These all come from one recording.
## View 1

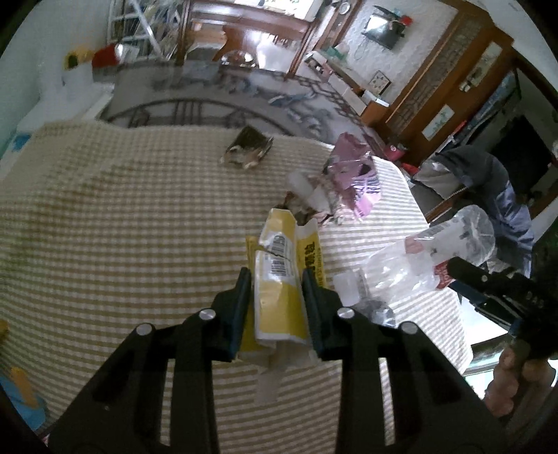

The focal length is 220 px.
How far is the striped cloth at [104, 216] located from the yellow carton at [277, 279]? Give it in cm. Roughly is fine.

20

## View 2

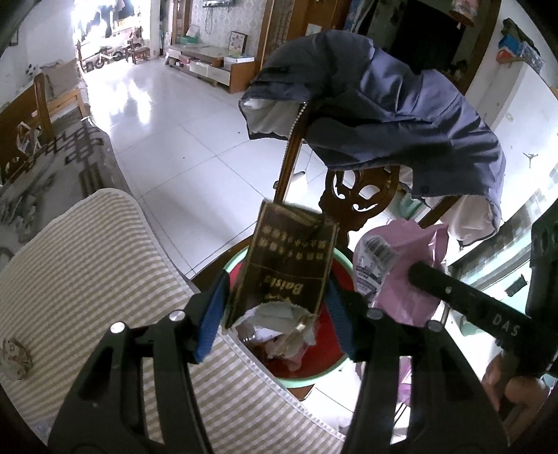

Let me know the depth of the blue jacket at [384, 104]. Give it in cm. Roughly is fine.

28

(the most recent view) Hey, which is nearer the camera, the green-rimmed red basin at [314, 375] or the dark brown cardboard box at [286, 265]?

dark brown cardboard box

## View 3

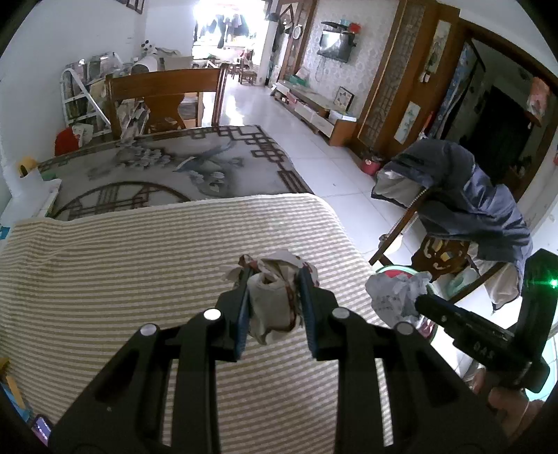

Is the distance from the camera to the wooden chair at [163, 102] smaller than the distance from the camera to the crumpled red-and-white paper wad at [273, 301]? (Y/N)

N

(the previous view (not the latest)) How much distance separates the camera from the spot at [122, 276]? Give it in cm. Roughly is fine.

20

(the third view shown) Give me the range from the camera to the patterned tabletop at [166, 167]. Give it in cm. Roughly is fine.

45

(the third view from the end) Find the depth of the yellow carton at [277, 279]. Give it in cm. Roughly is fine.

11

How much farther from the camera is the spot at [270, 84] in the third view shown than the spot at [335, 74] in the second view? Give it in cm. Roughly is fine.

369

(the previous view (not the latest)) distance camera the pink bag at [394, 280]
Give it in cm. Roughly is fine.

14

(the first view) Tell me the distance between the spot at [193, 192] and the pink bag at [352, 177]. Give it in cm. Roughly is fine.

18

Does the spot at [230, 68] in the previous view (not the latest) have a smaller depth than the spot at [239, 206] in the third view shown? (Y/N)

N

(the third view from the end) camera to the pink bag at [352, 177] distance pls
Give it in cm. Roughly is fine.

23

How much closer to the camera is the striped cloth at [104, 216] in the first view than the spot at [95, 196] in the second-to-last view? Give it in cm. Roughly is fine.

7

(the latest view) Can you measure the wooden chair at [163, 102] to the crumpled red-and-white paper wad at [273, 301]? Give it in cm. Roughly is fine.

71

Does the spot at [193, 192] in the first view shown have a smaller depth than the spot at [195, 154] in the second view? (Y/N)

Y

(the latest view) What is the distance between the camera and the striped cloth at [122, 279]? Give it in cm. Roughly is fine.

25

